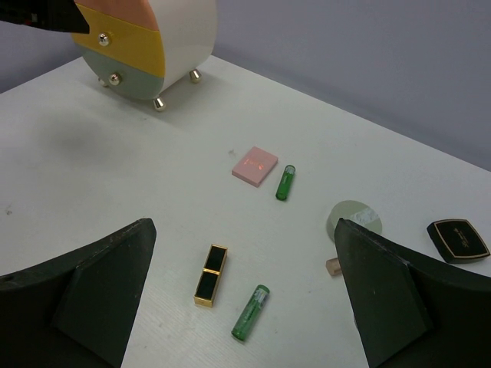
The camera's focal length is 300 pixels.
If the camera image were flipped horizontally, on which side of the black compact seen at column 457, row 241 would the green tube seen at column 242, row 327 appear, right or left? -> Right
Does the pink square fall short of being as close to the camera as the green tube? -> Yes
If this photo were flipped top-to-bottom, would the green tube be to the left or right of the black compact? -> Left
